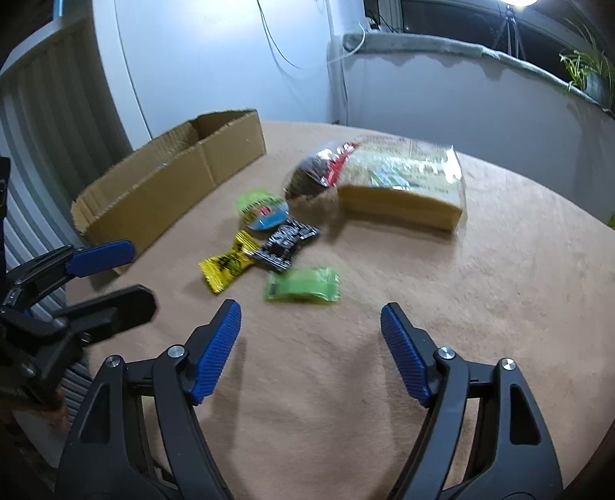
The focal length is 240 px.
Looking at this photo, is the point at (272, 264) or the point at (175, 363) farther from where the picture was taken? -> the point at (272, 264)
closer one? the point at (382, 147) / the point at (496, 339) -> the point at (496, 339)
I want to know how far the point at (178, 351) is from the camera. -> 7 cm
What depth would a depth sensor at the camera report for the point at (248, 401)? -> 10 cm
